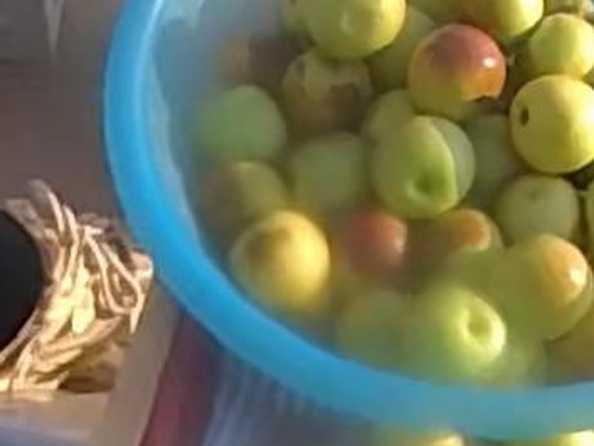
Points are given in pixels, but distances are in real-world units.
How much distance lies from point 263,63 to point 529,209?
0.403 ft

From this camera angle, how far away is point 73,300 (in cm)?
77.0

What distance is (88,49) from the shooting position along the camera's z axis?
98.5 cm

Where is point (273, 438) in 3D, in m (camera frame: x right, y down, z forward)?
(-0.008, 0.079, 0.475)

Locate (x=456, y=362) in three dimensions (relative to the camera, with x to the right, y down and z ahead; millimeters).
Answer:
(53, 47, 427)

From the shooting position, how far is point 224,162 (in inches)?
18.93

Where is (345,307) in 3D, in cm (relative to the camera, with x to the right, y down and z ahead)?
(1.7, 3.0, 45.5)

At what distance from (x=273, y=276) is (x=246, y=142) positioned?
65 millimetres

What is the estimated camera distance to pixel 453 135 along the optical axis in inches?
18.08

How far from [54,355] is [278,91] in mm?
344

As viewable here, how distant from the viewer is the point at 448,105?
462 millimetres

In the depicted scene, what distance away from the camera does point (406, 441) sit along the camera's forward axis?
455 mm

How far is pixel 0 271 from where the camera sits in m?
0.692

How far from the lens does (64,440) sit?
58.4cm

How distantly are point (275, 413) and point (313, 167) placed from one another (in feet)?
0.305

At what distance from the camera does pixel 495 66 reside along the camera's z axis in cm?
46.8

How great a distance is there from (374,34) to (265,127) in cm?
5.9
